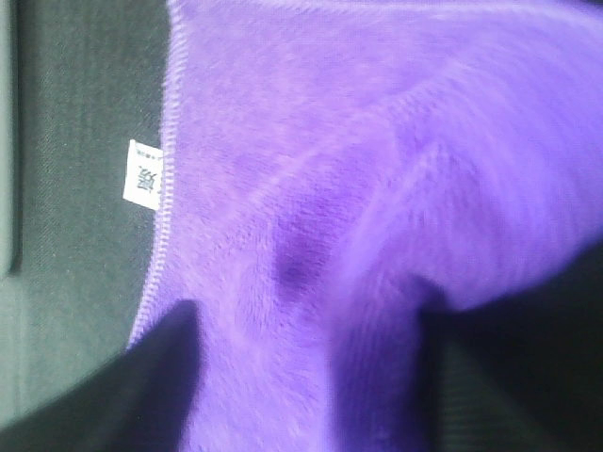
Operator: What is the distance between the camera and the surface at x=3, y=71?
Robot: 0.260m
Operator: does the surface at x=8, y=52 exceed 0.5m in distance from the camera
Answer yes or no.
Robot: No
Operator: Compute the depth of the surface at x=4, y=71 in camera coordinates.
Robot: 0.260m
